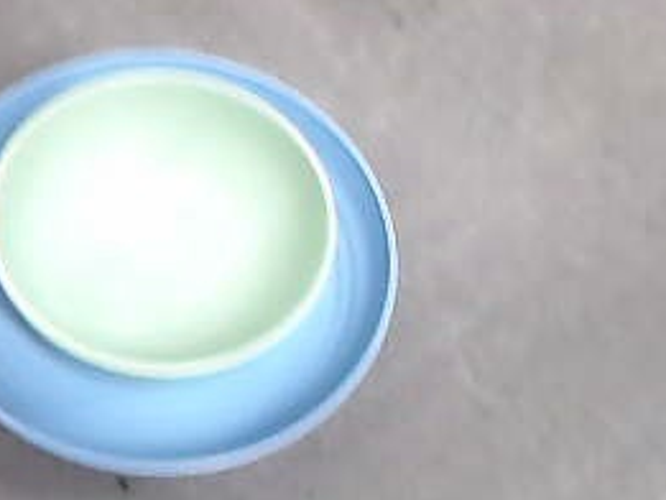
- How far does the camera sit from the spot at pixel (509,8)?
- 611 mm.
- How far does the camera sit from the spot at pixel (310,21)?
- 585 mm.
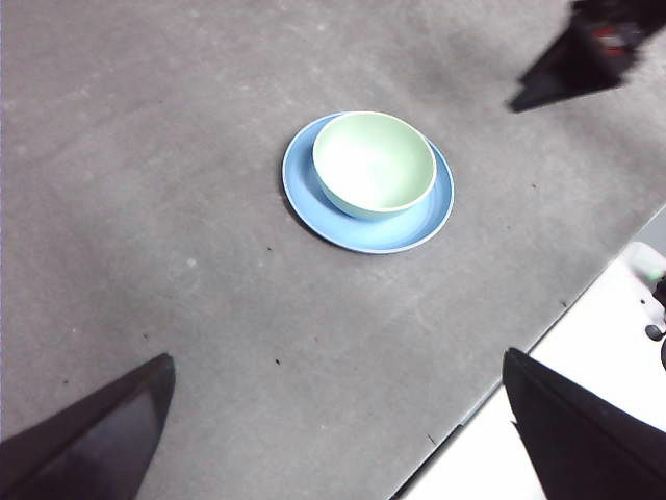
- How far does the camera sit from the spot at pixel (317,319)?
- 474 mm.
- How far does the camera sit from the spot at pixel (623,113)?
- 702 mm.
